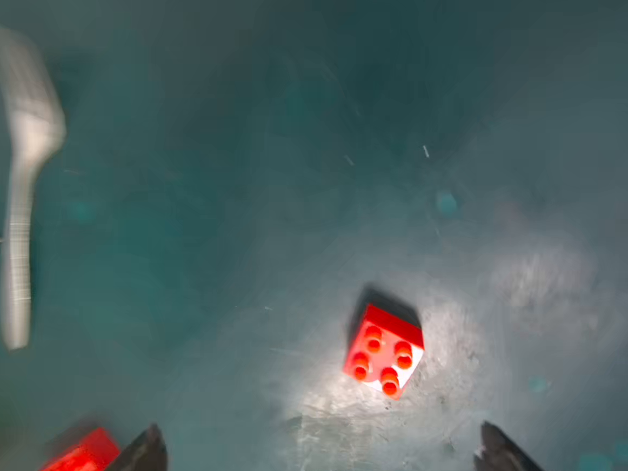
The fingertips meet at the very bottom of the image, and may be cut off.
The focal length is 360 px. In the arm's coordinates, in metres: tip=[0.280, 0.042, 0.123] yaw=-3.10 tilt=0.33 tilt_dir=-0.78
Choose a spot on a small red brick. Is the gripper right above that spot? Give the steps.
Small red brick: pixel (385, 351)
Going straight down, the gripper lands at: (359, 299)
Offset right in the picture: about 0.016 m
Offset up in the picture: about -0.020 m
Picture right, in the arm's axes = (cos(yaw), sin(yaw)) = (cos(-3.10), sin(-3.10)) = (-0.999, -0.042)
Picture up, in the arm's axes = (-sin(yaw), cos(yaw)) = (0.042, -0.999)
Move = offset right * picture right + offset up * picture up = 0.016 * (-0.999, -0.042) + (-0.020) * (0.042, -0.999) = (-0.017, 0.019) m
Goal = tip + move = (0.280, 0.042) + (-0.017, 0.019) = (0.263, 0.061) m
Distance to move = sqrt((-0.017)^2 + 0.019^2) = 0.025 m
Lined up (within 0.02 m)? 0.025 >= 0.02, so no
